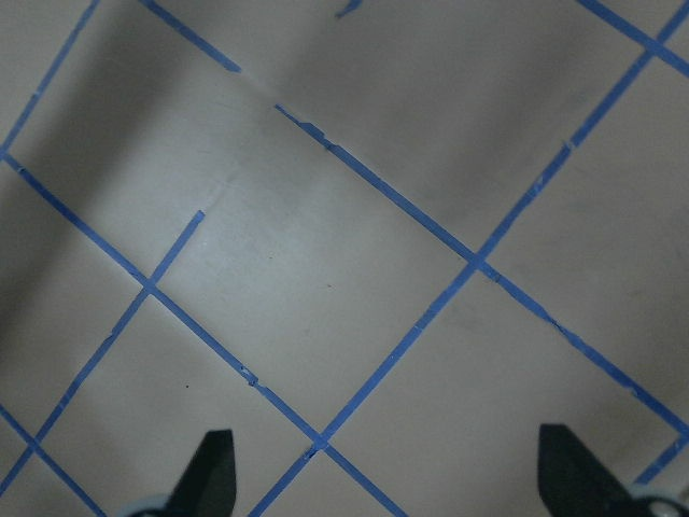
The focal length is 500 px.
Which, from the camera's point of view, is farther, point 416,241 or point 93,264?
point 93,264

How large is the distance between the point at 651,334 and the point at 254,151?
0.411m

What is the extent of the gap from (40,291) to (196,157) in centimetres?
24.6

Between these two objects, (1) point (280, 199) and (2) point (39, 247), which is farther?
(2) point (39, 247)

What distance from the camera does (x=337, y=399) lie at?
1.650ft

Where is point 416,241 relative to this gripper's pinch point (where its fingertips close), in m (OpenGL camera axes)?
(0.052, 0.073, -0.320)

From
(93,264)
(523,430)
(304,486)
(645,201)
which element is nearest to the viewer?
(645,201)

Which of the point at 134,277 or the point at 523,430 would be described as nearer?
the point at 523,430

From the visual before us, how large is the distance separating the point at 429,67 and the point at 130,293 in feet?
1.282

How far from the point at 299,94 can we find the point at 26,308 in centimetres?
40.1

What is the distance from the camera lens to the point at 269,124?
1.652ft

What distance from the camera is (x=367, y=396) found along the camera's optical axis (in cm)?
49.6

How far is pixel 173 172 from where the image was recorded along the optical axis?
0.528 meters

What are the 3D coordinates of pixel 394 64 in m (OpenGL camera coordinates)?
(0.042, 0.182, -0.475)

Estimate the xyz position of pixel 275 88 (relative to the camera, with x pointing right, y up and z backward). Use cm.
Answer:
(-7.6, 16.7, -50.0)

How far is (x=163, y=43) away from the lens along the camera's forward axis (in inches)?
20.58

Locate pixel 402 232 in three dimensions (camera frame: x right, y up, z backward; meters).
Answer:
(0.050, 0.022, -0.482)

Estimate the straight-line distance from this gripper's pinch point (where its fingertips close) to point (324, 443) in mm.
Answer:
374

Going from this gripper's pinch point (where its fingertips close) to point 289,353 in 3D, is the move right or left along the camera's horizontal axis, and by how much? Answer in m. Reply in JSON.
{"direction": "left", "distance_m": 0.074}

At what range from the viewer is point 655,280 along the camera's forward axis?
438 mm

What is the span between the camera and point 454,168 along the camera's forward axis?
469 millimetres

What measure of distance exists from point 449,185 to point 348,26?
7.22 inches

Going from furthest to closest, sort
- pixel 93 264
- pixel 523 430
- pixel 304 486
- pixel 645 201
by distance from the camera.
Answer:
pixel 93 264
pixel 304 486
pixel 523 430
pixel 645 201

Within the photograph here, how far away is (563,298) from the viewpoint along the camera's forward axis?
45.4 cm

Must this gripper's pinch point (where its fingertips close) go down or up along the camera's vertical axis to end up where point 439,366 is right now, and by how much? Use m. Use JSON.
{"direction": "down", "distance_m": 0.048}

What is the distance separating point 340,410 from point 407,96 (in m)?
0.316

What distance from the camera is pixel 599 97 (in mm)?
440
